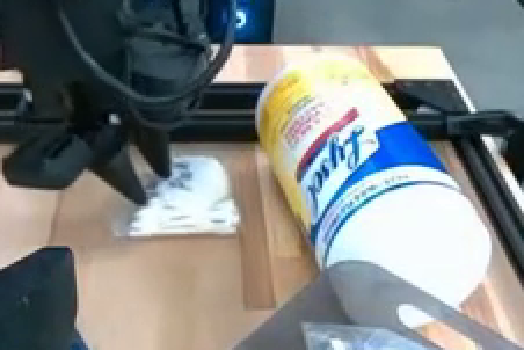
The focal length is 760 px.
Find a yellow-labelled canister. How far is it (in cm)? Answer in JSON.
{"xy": [372, 186], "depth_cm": 48.4}
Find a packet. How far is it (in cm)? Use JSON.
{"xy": [182, 200], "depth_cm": 60.9}
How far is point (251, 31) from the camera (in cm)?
245.2
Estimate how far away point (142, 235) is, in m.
0.58
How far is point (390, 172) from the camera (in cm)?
48.9
